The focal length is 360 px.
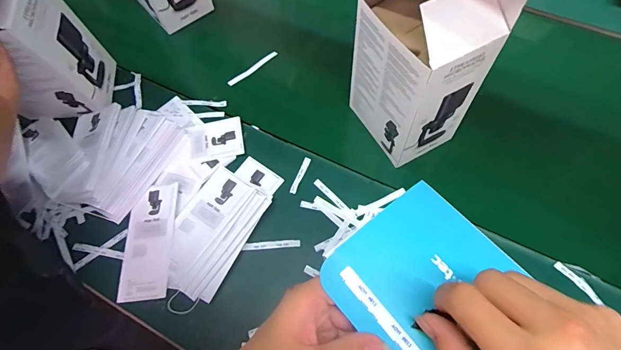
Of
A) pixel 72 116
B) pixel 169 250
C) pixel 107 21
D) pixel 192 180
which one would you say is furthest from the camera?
pixel 107 21

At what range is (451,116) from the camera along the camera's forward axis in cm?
53.9

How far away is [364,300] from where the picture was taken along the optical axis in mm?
265

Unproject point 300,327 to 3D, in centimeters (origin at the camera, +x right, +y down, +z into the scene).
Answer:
(-0.7, 11.0, 26.0)

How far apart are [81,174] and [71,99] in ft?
0.49

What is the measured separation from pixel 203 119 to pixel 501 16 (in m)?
0.49

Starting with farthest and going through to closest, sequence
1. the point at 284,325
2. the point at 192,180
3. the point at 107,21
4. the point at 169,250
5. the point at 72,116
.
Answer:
1. the point at 107,21
2. the point at 72,116
3. the point at 192,180
4. the point at 169,250
5. the point at 284,325

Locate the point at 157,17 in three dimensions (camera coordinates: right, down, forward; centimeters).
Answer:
(-31.7, -32.6, 75.0)

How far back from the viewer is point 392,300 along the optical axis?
0.868ft

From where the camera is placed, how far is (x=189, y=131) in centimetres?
63.1

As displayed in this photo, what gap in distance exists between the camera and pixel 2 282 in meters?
0.45

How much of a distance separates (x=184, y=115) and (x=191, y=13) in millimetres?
265

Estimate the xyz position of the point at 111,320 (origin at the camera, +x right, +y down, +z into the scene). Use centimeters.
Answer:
(-38.1, 27.9, 69.2)

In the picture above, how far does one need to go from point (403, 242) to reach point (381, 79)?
290 millimetres

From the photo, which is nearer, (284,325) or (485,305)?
(485,305)

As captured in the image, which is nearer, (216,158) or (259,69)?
(216,158)

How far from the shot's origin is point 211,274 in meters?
0.52

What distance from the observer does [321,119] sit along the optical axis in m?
0.70

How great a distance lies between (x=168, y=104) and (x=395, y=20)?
0.43 metres

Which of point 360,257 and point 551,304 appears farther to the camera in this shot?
point 360,257

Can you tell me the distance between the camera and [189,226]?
0.56 metres

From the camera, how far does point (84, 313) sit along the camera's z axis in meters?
0.59

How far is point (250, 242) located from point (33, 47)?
401 mm
